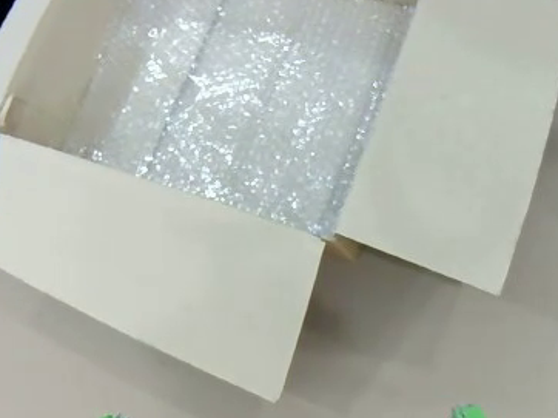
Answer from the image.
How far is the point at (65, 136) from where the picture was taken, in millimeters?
roughly 588 mm
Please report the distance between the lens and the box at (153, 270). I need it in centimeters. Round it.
roughly 43 cm
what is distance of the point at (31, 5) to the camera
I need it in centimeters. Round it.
roughly 55 cm
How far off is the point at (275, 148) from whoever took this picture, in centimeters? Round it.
roughly 50 cm
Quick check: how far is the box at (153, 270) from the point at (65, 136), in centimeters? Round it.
roughly 24 cm
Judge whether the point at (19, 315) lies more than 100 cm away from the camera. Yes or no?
no
